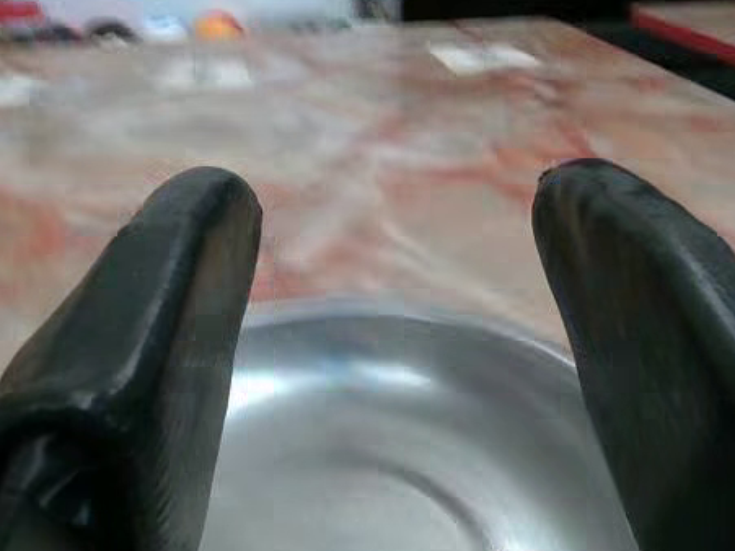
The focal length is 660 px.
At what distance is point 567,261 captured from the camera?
8.7cm

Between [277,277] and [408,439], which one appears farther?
[277,277]

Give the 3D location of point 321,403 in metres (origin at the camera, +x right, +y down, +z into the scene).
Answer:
(-0.014, 0.040, 0.207)

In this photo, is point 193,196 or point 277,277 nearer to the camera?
point 193,196

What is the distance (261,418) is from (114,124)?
36.1 centimetres

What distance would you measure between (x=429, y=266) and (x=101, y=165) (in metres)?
0.24

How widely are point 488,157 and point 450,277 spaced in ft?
0.52

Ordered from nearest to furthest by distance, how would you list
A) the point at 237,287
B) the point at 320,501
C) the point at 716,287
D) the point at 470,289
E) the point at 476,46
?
the point at 716,287 → the point at 237,287 → the point at 320,501 → the point at 470,289 → the point at 476,46

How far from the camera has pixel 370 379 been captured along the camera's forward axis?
21.1 centimetres

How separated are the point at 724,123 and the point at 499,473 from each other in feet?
1.35

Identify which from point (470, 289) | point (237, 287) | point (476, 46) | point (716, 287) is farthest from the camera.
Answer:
point (476, 46)

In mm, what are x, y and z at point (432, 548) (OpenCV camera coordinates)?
(16, 68, 165)

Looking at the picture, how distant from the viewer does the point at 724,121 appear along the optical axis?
0.48 meters

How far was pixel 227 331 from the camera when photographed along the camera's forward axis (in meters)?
0.08

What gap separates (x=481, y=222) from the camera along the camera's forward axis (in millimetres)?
336

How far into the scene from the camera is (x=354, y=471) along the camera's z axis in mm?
187

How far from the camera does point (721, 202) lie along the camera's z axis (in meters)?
0.36

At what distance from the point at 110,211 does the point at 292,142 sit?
14.0 cm

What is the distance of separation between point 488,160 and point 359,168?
0.08 meters

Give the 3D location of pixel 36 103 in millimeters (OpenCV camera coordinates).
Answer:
(-275, -143, 544)

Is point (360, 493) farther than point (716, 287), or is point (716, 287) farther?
point (360, 493)

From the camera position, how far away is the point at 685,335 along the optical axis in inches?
2.39

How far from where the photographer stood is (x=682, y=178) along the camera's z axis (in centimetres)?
39.0
